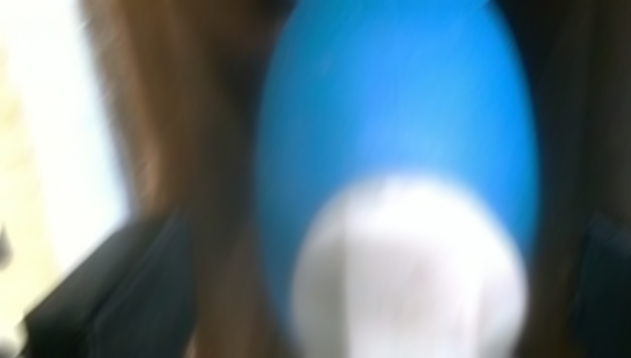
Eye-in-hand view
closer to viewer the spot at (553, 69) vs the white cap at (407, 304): The white cap at (407, 304)
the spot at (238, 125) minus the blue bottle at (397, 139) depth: 8.7 centimetres
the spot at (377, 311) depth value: 6.7 centimetres
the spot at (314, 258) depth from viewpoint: 7.2 centimetres
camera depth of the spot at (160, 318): 8.3 centimetres
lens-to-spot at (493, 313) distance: 6.8 centimetres
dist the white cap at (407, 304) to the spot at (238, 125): 11.5 centimetres
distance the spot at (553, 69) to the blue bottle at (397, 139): 6.9 centimetres
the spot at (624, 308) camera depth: 7.8 centimetres
